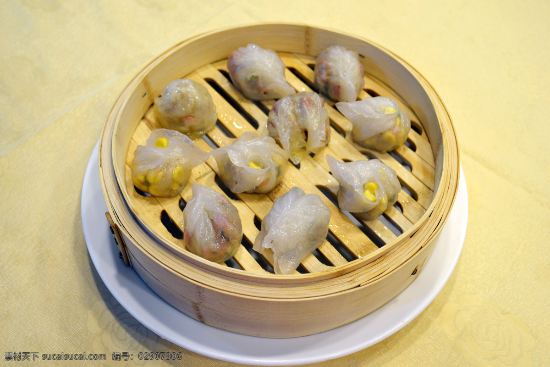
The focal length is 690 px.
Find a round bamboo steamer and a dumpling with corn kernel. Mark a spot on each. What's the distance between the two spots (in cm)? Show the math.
Round bamboo steamer: at (349, 241), depth ≈ 48.6 cm
Dumpling with corn kernel: at (251, 163), depth ≈ 49.6 cm
Difference across the image ≈ 8.8 cm
Depth difference = 49.6 - 48.6 = 1.0 cm
Total distance = sqrt(difference across the image^2 + depth difference^2) = sqrt(8.8^2 + 1.0^2) = 8.9 cm
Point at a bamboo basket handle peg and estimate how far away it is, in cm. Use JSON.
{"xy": [118, 240], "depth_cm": 46.6}
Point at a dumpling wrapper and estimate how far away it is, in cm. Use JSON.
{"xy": [293, 229], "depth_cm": 46.6}
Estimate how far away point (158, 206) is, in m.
0.496
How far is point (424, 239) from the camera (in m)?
0.459
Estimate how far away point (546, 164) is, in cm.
59.9
